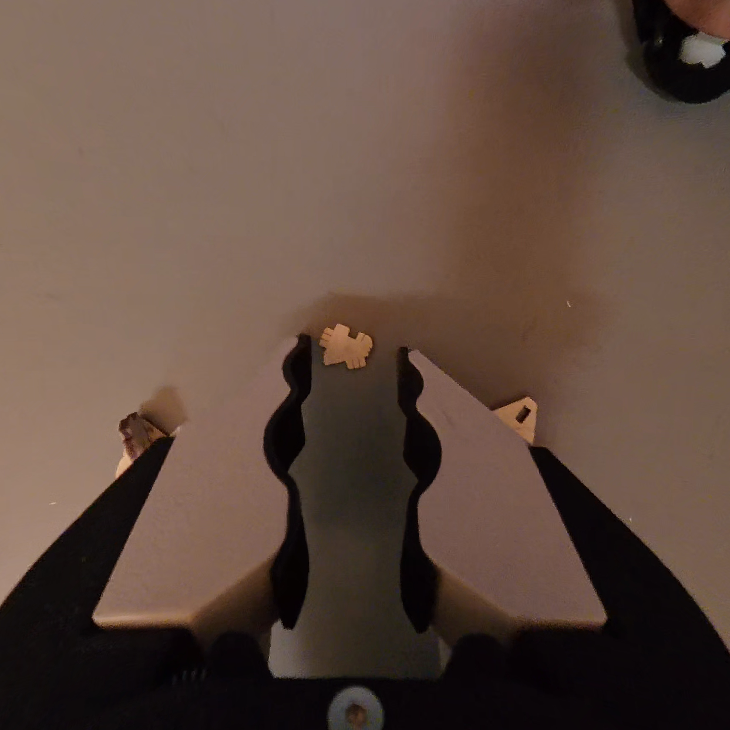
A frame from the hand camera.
1. How far into the scene is the tabletop @ 106,106, counting from the camera? Tell me briefly.
The tabletop @ 106,106 sits 15.3cm from the camera.
2. How far into the scene is the point at 26,587, counting from the camera? Tell me briefly.
The point at 26,587 sits 6.5cm from the camera.
3. How far into the scene is the point at 413,632, counting from the camera? Tell me briefly.
The point at 413,632 sits 14.9cm from the camera.
4. How far into the scene is the point at 47,20, counting from the camera? Tell me briefly.
The point at 47,20 sits 15.3cm from the camera.
5. How far into the scene is the point at 288,431, counting from the camera? Tell me briefly.
The point at 288,431 sits 10.1cm from the camera.
6. How far into the scene is the point at 660,309, counting from the camera? Tell me briefly.
The point at 660,309 sits 18.2cm from the camera.
7. What is the distance between the camera and the point at 286,76? Tell me briefly.
The range from the camera to the point at 286,76 is 16.5cm.
8. How far is the point at 269,686 from where the picture was taken? Tell me briefly.
Along the camera's viewing axis, the point at 269,686 is 5.0cm out.
